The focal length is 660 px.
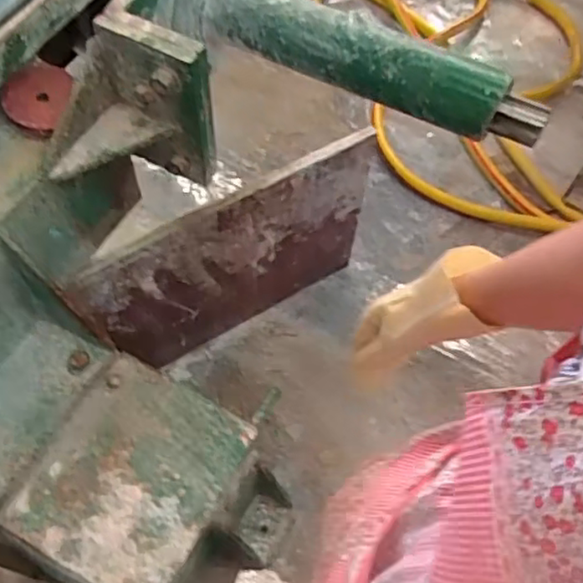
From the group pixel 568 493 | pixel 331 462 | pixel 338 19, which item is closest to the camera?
pixel 568 493

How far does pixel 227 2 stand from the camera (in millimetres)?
851

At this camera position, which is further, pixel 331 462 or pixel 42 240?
pixel 331 462

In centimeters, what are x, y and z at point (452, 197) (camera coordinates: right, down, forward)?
(36.8, -21.4, 154.2)

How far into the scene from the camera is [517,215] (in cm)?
153.5

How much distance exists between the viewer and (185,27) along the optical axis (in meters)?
0.838

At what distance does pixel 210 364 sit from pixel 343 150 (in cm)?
50.2

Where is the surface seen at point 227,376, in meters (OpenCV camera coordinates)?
(-0.128, 0.169, 1.296)

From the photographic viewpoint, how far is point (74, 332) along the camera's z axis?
88.4 centimetres

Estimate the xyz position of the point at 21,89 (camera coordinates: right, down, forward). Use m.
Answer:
(-0.327, -0.244, 0.786)

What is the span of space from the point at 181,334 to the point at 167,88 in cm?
57.8

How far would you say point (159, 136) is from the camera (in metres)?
0.812

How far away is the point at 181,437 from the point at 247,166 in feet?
2.984

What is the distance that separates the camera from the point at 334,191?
1.162 metres

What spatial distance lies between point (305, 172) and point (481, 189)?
67.7 cm

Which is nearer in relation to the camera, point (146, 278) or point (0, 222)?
point (0, 222)

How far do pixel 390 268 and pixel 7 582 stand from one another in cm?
97.7

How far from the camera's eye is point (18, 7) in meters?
0.695

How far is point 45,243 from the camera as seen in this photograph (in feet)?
2.829

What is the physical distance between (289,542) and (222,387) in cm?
32.4

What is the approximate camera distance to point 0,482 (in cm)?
78.2

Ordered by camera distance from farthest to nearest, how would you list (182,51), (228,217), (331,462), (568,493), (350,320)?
(350,320)
(331,462)
(228,217)
(182,51)
(568,493)

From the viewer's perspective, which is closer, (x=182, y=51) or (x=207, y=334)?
(x=182, y=51)
